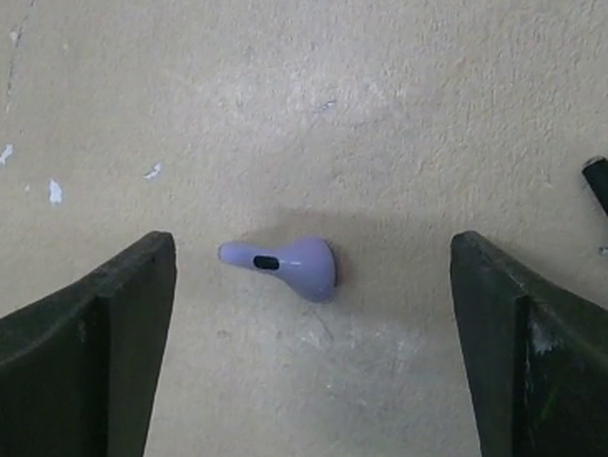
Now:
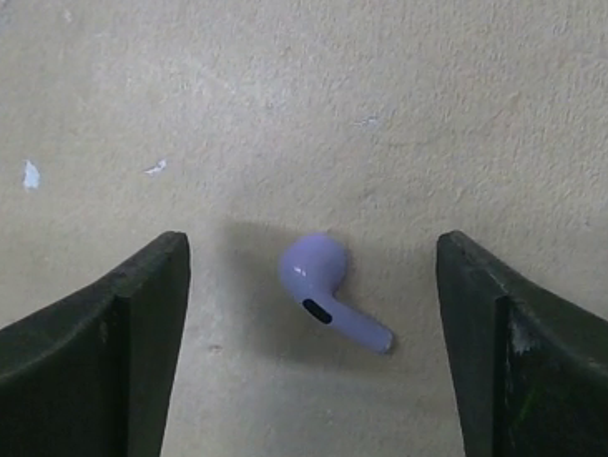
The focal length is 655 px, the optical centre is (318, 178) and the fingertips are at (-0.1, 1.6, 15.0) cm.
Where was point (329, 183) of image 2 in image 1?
[300, 169]
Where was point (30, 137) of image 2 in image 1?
[50, 157]
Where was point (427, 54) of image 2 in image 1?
[372, 33]
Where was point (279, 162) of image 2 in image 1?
[254, 154]
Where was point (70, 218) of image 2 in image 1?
[90, 226]
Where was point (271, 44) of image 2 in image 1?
[234, 45]
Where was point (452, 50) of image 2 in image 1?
[395, 26]
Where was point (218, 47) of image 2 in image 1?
[189, 55]
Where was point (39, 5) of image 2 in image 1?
[43, 41]
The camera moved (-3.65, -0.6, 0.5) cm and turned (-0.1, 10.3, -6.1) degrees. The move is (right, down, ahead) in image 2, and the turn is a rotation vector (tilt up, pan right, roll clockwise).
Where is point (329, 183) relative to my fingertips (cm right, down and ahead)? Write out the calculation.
Same point in image 1: (300, 169)
Lens distortion: small
Without the rotation = (300, 169) rotated by (0.1, -10.3, 6.1) degrees = (182, 159)
Parallax in x = 182 − 329 = -147 px
Pixels from centre = 182 − 318 = -136 px
Depth = (focal length × move right − pixels from centre × move ahead) ÷ parallax = (655 × (-3.65) − (-136) × 0.5) ÷ (-147) = (-2390.75 − (-68)) ÷ (-147) = -2322.75 ÷ (-147) = 15.8 cm
Right of the camera = (x − centre x) × depth ÷ focal length = (329 − 318) × 15.8 ÷ 655 = 0.3 cm
Down from the camera = (y − centre y) × depth ÷ focal length = (183 − 178) × 15.8 ÷ 655 = 0.1 cm
From the fingertips = (right, down, depth) − fingertips = (0.3, 0.1, 15.8) − (-0.1, 1.6, 15.0) = (0.4, -1.5, 0.8) cm
Between the fingers? no
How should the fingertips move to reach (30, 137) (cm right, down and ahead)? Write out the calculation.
Same point in image 1: (50, 157)
Lens distortion: small
Without the rotation = (50, 157) rotated by (0.1, -10.3, 6.1) degrees = (-96, 116)
Parallax in x = -96 − 30 = -126 px
Pixels from centre = -96 − 318 = -414 px
Depth = (focal length × move right − pixels from centre × move ahead) ÷ parallax = (655 × (-3.65) − (-414) × 0.5) ÷ (-126) = (-2390.75 − (-207)) ÷ (-126) = -2183.75 ÷ (-126) = 17.3 cm
Right of the camera = (x − centre x) × depth ÷ focal length = (30 − 318) × 17.3 ÷ 655 = -7.6 cm
Down from the camera = (y − centre y) × depth ÷ focal length = (137 − 178) × 17.3 ÷ 655 = -1.1 cm
From the fingertips = (right, down, depth) − fingertips = (-7.6, -1.1, 17.3) − (-0.1, 1.6, 15.0) = (-7.5, -2.7, 2.3) cm
Between the fingers? no
